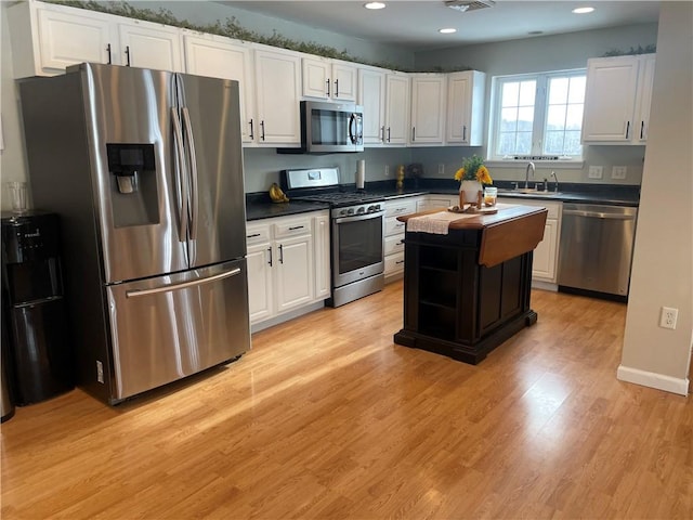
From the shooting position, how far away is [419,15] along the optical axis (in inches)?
175

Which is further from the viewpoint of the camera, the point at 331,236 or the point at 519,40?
the point at 519,40

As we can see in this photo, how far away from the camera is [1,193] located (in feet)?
9.62

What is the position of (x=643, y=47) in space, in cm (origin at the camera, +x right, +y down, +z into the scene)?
(271, -194, 473)

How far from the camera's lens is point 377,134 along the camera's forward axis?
5281 millimetres

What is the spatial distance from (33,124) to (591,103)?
446cm

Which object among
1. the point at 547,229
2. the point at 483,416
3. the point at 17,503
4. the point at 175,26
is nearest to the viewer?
the point at 17,503

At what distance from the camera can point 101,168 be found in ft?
8.36

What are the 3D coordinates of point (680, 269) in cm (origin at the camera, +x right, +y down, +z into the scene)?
(182, 5, 283)

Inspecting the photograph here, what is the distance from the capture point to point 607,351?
3.55 metres

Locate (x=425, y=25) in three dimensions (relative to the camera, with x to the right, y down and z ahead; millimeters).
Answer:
(728, -2175, 4809)

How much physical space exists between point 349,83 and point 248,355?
2683 mm

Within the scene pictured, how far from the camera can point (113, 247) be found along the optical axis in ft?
8.64

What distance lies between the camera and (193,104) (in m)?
2.86

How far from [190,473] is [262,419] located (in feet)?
1.70

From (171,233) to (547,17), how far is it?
376 cm

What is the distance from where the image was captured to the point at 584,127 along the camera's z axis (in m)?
4.85

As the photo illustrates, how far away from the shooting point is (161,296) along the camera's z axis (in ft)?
9.34

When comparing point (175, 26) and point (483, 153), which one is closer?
point (175, 26)

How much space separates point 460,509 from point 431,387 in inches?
41.7

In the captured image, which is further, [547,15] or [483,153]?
[483,153]

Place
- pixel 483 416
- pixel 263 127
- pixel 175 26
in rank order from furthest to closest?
1. pixel 263 127
2. pixel 175 26
3. pixel 483 416

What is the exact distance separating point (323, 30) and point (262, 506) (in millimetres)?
4311
